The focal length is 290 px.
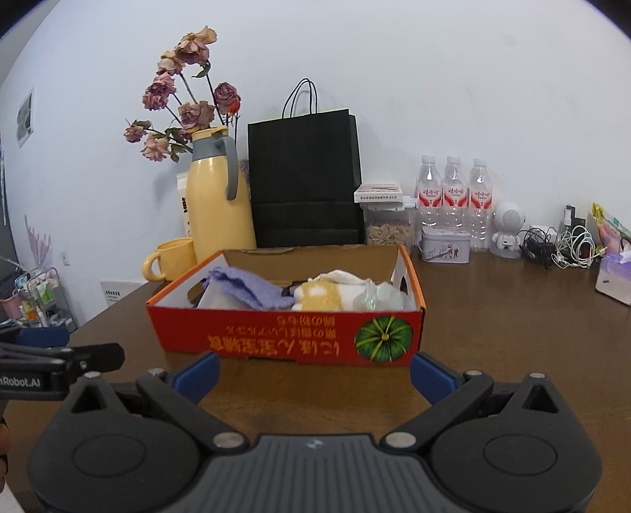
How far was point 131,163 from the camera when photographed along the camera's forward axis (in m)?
0.854

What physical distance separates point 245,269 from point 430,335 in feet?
1.140

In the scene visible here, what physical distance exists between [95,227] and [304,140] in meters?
1.071

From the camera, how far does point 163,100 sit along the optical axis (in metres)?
0.558

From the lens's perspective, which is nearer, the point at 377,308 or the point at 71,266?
the point at 377,308

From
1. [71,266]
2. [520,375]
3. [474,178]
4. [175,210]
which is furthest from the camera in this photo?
[71,266]

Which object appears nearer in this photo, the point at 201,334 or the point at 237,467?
the point at 237,467

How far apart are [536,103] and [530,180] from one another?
212 mm

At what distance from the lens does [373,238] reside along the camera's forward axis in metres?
0.616

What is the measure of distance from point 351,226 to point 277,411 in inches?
18.05

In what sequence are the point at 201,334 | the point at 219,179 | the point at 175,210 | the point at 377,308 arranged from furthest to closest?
the point at 175,210
the point at 219,179
the point at 377,308
the point at 201,334

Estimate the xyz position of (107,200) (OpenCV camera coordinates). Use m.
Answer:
(-0.869, -0.349, 0.956)

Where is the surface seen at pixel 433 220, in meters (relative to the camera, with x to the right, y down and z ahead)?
(0.273, -0.149, 0.631)

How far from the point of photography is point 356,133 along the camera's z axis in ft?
2.004

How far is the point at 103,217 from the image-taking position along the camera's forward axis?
996 millimetres

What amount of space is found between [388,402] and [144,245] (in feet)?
3.454

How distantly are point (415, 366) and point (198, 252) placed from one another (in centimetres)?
56.5

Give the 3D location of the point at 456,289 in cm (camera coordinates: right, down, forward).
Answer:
(24.1, 0.9, 46.2)

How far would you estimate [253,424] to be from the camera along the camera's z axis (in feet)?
0.791

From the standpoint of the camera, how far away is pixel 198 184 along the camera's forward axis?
1.749 ft

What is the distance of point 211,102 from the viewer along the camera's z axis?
69.4 centimetres

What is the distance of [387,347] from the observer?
0.950ft
